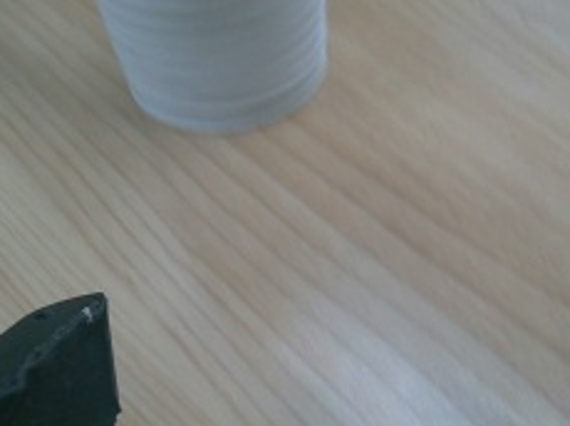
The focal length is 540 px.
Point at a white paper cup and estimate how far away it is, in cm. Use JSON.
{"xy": [219, 45], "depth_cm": 15.3}
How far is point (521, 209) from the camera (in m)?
0.157
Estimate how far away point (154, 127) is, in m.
0.182
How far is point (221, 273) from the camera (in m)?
0.150
